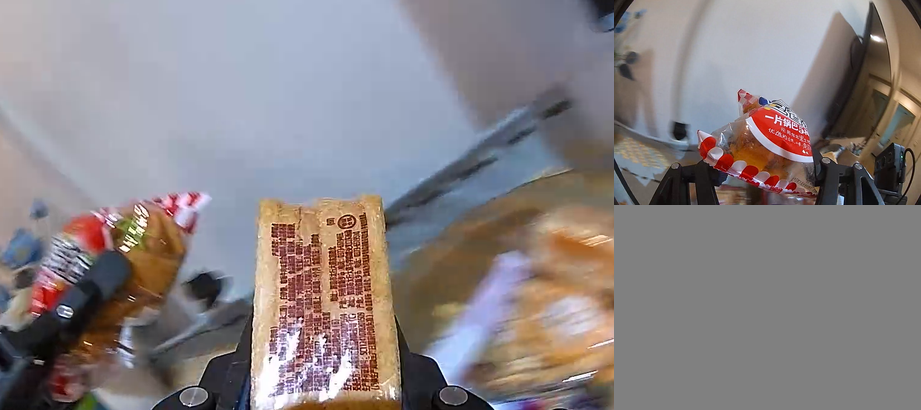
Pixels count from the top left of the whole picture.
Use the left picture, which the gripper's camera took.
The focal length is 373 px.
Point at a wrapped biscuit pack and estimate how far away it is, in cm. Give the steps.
Pixel: (325, 322)
Edges: (251, 328), (395, 328)
Apparent size = 395 - 251 = 144 px
True size ≈ 3.4 cm
Distance from the camera = focal length · true size / apparent size = 373 · 3.4 / 144 = 8.8 cm
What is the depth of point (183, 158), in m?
0.349
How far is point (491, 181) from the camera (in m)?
0.255
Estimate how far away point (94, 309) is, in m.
0.121
